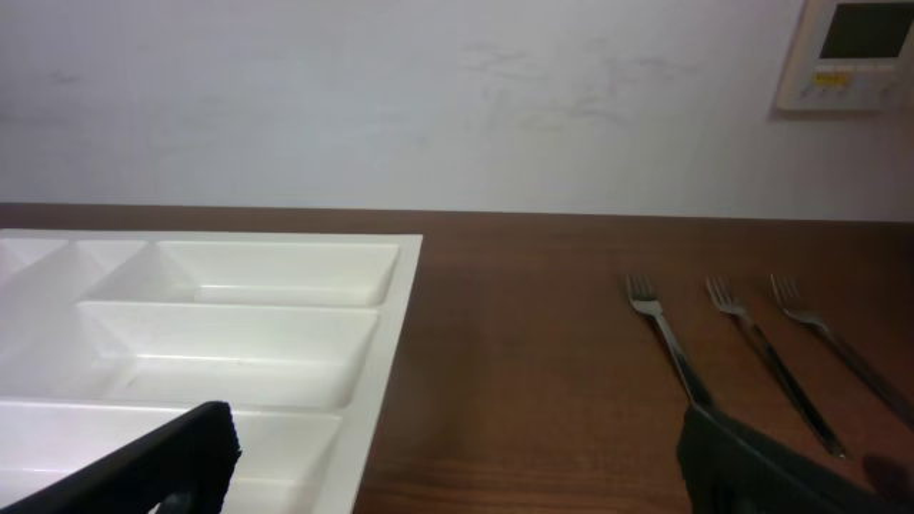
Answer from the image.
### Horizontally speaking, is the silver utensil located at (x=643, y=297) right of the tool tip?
Yes

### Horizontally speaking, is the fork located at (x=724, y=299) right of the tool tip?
Yes

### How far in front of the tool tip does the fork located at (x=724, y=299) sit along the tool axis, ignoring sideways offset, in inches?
12

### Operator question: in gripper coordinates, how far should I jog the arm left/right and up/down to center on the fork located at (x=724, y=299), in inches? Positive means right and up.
(10, -6)

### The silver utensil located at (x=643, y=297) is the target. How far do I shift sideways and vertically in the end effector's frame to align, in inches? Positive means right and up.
(7, -6)

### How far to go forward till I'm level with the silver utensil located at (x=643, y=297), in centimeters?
31

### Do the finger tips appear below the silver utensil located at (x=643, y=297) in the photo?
Yes

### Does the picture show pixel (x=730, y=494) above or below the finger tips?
Below

